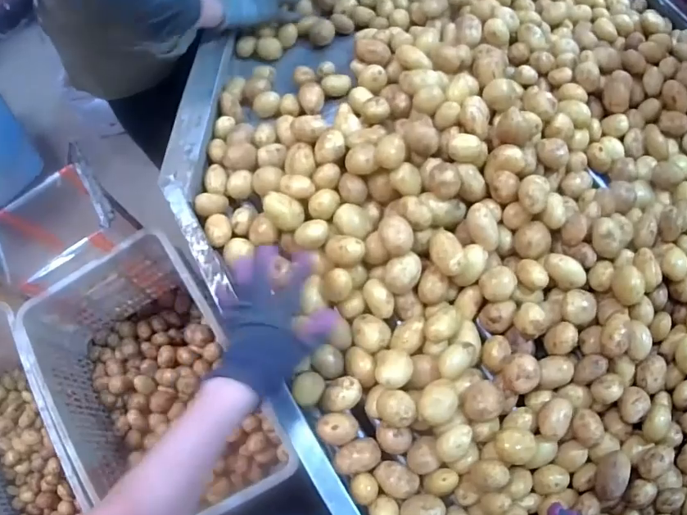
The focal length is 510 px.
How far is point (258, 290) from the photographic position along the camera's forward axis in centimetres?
52.2

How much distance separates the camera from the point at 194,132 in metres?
0.681

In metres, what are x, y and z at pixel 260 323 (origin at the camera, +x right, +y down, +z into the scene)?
(-0.080, 0.066, 0.495)

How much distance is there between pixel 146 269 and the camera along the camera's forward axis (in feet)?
3.244

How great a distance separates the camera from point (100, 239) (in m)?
0.807

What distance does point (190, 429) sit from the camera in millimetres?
405

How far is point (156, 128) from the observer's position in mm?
973

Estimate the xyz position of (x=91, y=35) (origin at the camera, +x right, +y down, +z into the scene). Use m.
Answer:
(-0.371, -0.330, 0.635)

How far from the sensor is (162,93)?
0.910 meters

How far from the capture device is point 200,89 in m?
0.715

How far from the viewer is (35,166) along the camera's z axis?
130.5cm

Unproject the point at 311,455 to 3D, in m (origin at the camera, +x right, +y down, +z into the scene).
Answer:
(-0.026, 0.207, 0.501)
